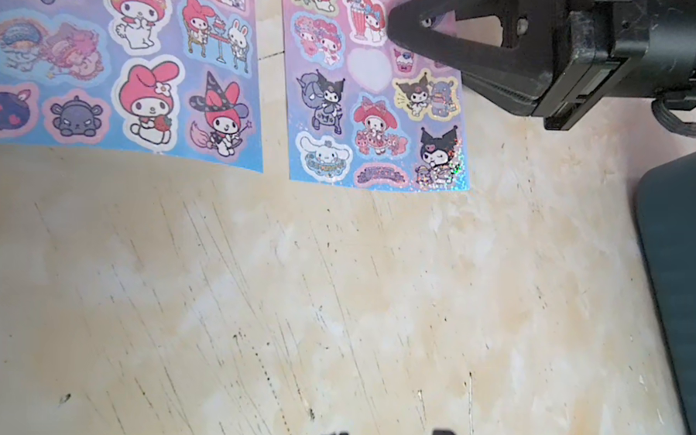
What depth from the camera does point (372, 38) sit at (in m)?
0.24

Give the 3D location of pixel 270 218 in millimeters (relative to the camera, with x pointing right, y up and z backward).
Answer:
(-27, 0, -189)

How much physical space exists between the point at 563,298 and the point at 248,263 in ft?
0.65

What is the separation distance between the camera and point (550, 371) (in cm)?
27.5

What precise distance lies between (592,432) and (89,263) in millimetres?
266

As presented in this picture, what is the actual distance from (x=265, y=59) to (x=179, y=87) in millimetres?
40

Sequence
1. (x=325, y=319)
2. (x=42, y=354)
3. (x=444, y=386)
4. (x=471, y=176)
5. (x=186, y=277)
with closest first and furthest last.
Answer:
(x=42, y=354) → (x=186, y=277) → (x=325, y=319) → (x=444, y=386) → (x=471, y=176)

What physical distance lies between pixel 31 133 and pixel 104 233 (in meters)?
0.03

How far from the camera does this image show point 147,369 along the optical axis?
15.6cm

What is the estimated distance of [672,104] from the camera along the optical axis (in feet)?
0.73

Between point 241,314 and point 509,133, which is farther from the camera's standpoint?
point 509,133

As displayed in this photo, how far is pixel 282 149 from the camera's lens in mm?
197

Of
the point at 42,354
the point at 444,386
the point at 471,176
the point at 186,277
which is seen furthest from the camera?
the point at 471,176

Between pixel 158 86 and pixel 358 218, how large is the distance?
90 mm

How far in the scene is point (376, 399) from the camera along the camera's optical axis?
202 millimetres

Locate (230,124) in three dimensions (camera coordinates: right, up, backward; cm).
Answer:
(-4.1, 3.1, -18.4)

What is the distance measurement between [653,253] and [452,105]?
0.20m

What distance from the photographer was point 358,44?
0.765ft

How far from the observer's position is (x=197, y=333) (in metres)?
0.17

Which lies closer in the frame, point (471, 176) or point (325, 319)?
point (325, 319)

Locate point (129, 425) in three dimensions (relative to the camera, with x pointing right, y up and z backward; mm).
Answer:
(-59, -52, -151)

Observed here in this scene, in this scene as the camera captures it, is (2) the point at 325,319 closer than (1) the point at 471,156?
Yes

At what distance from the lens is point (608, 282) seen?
13.13 inches
